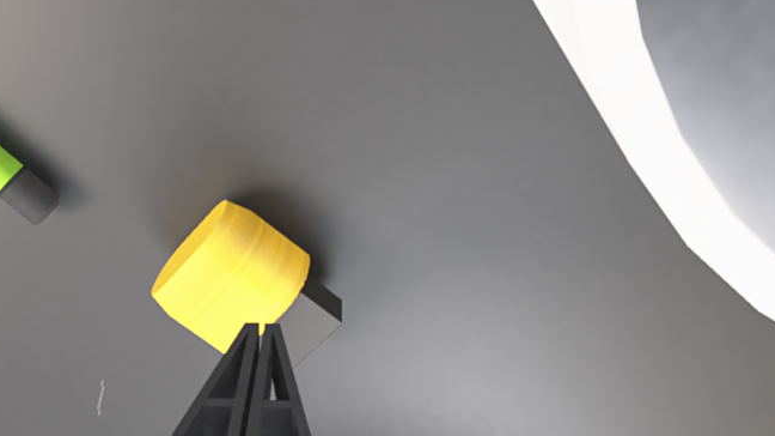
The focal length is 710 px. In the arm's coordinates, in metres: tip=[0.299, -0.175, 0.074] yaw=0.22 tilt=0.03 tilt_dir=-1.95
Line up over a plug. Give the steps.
Plug: pixel (245, 284)
Spot straight below the gripper: (269, 302)
Error right in the picture: about -0.005 m
Error up in the picture: about 0.004 m
Picture right, in the arm's axes = (cos(yaw), sin(yaw)) = (cos(0.22), sin(0.22)) = (0.976, 0.218)
Picture up, in the arm's axes = (-sin(yaw), cos(yaw)) = (-0.218, 0.976)
Move = error right * picture right + error up * picture up = -0.005 * (0.976, 0.218) + 0.004 * (-0.218, 0.976) = (-0.006, 0.003) m
Target = tip + move = (0.299, -0.175) + (-0.006, 0.003) = (0.293, -0.172) m
Length of the move = sqrt((-0.006)^2 + 0.003^2) = 0.007 m
Lined up to begin with (within 0.02 m)? 0.007 < 0.02, so yes
